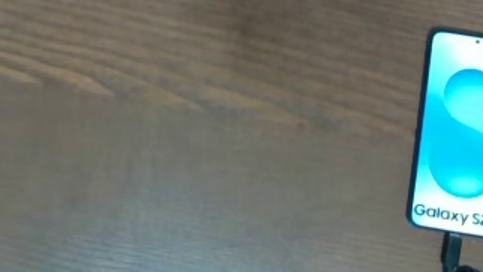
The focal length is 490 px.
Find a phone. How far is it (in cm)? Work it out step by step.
Pixel: (467, 137)
Opposite edges: (455, 232), (478, 34)
Size in the image = sqrt((478 - 455)^2 + (232 - 34)^2) = 199 px
Real size: about 15.7 cm
Depth = focal length * real size / size in the image = 490 * 15.7 / 199 = 38.7 cm
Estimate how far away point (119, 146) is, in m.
0.388
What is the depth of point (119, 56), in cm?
39.7
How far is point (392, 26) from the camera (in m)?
0.398
